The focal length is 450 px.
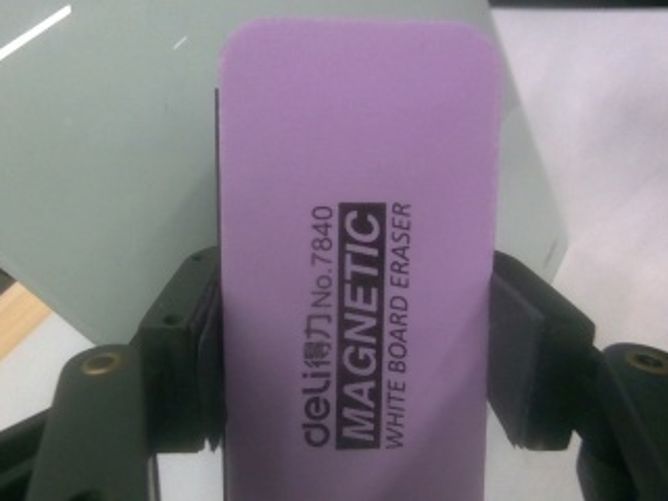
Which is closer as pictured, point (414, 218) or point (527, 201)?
point (414, 218)

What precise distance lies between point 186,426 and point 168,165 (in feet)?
0.238

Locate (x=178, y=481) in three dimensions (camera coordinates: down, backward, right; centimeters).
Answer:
(12.6, -24.0, -8.5)

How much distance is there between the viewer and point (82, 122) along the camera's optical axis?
0.106 meters

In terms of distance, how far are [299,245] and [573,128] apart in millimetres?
349

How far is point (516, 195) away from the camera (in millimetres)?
240

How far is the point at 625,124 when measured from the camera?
0.353 metres

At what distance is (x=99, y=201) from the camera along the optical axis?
107 mm

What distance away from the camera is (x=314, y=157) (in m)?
0.082

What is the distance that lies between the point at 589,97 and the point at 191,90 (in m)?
0.365

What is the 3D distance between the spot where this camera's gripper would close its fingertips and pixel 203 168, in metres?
0.050

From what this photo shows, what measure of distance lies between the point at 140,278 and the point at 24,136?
4.2 centimetres

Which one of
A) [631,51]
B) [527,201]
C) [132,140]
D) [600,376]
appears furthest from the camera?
[631,51]

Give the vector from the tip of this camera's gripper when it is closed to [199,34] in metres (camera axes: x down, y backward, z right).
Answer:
(-0.069, -0.012, -0.040)

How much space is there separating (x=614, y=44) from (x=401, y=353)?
1.498 feet

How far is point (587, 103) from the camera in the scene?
376 millimetres

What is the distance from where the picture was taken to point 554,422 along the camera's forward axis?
0.077 m

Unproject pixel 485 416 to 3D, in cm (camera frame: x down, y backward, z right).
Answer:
(3.2, -8.8, 2.9)

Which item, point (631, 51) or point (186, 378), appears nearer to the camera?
point (186, 378)

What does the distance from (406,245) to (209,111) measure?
75 millimetres

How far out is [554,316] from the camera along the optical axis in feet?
0.241

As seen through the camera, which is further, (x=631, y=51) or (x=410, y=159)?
(x=631, y=51)

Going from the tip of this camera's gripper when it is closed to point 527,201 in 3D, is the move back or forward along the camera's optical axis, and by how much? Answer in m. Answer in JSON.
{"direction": "forward", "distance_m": 0.135}

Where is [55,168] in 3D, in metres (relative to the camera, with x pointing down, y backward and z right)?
(-0.019, -0.101, -0.065)

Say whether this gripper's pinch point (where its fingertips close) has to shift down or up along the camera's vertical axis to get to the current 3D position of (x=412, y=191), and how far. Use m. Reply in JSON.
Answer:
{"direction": "up", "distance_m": 0.018}

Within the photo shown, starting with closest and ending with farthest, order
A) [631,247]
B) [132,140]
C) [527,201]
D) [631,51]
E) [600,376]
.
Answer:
[600,376]
[132,140]
[527,201]
[631,247]
[631,51]

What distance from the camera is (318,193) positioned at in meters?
0.082
